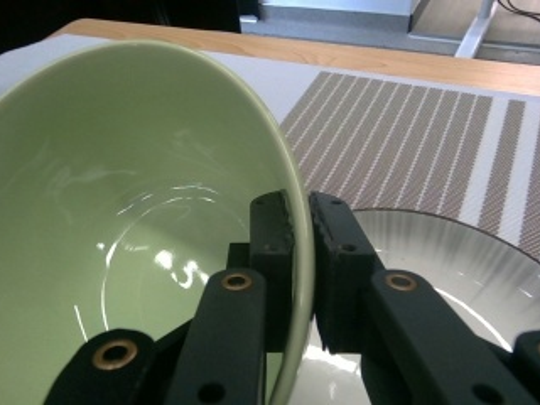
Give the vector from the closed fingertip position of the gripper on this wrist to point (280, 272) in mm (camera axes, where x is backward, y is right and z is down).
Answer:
(42, -5, 5)

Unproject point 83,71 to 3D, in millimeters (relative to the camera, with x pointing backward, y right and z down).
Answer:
(-99, -51, -36)

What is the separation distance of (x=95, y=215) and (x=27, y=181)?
0.087 feet

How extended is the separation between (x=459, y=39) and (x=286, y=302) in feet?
5.820

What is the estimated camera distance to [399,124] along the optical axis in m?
0.296

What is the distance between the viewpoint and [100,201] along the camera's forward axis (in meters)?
0.132

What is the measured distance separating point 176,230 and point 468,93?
28.0cm

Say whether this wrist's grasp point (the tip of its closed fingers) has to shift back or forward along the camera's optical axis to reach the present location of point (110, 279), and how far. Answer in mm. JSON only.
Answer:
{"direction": "forward", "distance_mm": 24}

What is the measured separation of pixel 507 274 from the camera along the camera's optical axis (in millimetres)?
180

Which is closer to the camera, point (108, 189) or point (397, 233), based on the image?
point (108, 189)

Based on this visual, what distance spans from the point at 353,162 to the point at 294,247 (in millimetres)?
213

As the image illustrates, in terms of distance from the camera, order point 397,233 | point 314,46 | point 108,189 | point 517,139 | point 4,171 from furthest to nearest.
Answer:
point 314,46 > point 517,139 > point 397,233 > point 108,189 > point 4,171

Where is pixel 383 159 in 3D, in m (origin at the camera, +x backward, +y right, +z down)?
(-0.273, 0.084, -0.032)

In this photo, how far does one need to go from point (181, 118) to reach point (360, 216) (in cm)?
12.8

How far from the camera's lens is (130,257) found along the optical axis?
0.140 meters

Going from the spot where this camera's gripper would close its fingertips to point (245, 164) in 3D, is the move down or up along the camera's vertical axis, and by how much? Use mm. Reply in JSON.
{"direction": "up", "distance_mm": 20}

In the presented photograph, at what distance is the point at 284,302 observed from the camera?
2.83 inches

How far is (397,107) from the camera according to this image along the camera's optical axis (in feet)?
1.015

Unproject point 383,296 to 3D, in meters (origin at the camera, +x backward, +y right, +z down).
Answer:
(-0.063, 0.020, 0.016)

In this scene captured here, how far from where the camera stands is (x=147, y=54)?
0.315ft

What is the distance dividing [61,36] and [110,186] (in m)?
0.517

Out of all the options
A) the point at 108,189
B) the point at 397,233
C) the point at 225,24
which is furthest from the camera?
the point at 225,24

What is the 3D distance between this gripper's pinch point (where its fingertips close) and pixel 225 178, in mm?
34

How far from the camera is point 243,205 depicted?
0.430ft

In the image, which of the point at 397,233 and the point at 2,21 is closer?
the point at 397,233

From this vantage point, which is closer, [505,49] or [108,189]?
[108,189]

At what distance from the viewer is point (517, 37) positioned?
147.8 centimetres
